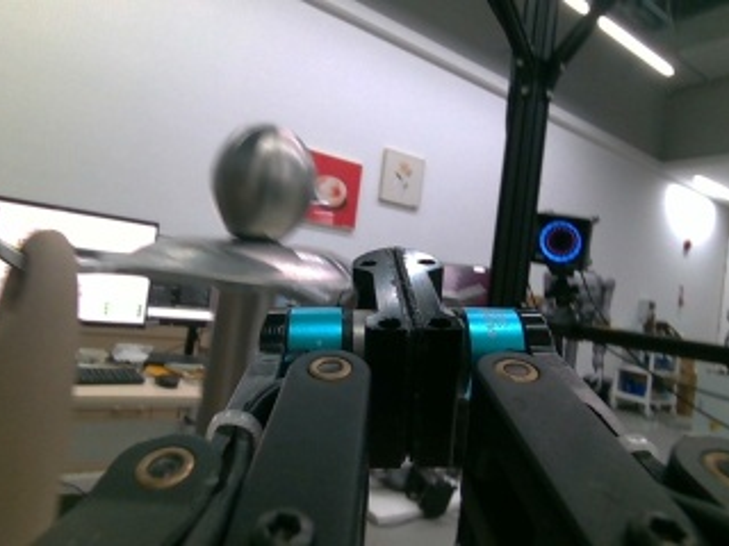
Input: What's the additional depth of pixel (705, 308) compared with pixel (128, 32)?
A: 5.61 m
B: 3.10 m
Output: B
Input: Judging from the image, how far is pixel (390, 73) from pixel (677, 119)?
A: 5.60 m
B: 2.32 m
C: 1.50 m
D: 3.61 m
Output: D
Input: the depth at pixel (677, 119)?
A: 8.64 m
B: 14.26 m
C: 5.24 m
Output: C
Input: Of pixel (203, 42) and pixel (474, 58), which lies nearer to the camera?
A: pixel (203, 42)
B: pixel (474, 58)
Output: A
